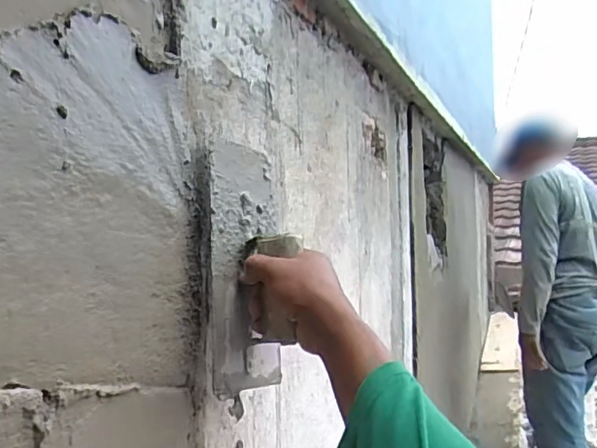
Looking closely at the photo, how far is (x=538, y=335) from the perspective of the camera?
6.244 ft

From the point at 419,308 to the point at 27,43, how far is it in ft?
4.73

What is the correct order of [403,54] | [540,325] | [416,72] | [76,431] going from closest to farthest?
[76,431], [403,54], [416,72], [540,325]

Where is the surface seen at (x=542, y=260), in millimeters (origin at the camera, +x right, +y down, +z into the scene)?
(865, 131, 1895)

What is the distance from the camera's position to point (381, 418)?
1.231ft

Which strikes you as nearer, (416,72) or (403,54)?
(403,54)

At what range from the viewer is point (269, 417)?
0.70 metres

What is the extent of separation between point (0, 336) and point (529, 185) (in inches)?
78.76

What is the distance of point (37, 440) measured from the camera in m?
0.38

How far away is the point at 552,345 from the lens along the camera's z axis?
1.96 meters

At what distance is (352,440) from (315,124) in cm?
60.0

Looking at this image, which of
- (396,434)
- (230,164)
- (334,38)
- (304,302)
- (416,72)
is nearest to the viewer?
(396,434)

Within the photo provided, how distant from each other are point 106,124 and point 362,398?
300mm

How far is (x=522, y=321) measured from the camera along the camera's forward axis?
195.3 cm

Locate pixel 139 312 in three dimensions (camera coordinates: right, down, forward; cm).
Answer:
(-14.2, 7.9, 47.7)

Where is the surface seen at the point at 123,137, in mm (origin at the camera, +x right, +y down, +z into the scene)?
(-151, -75, 463)

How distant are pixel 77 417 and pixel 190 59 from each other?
0.36 metres

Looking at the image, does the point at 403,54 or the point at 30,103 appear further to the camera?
the point at 403,54

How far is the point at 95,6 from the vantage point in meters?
0.45

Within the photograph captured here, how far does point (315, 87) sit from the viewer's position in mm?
902

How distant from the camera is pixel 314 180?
889 millimetres

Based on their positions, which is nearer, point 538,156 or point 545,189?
point 545,189

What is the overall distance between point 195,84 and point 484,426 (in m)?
2.51
